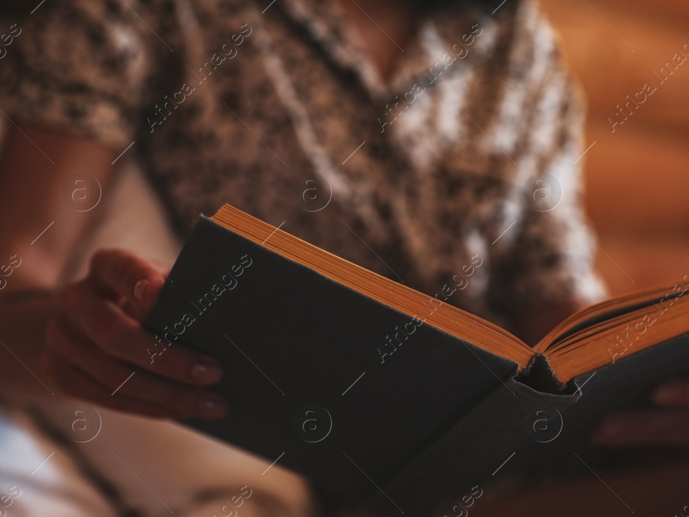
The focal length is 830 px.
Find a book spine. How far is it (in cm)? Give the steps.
Location: (471, 449)
Endpoints: (373, 513), (575, 395)
Size in the image = √((575 - 373)² + (513 - 395)²) = 234 px
Physical size ≈ 9.6 cm
Distance from the camera = focal length × physical size / size in the image = 830 × 9.6 / 234 = 34.1 cm
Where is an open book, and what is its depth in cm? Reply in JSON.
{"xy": [432, 362], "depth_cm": 29.5}
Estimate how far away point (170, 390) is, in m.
0.338
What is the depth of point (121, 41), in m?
0.485
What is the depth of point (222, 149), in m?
0.509
